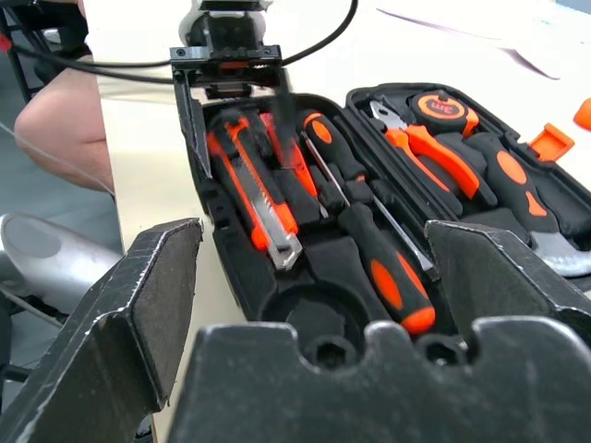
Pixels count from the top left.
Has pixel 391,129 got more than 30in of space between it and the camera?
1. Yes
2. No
2.
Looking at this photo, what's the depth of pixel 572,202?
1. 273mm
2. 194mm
1.
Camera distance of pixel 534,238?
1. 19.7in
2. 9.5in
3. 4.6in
2.
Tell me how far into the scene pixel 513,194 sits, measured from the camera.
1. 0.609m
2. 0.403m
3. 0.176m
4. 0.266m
4.
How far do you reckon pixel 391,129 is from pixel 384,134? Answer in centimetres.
0.9cm
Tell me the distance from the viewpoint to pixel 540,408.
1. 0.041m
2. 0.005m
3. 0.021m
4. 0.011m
1.
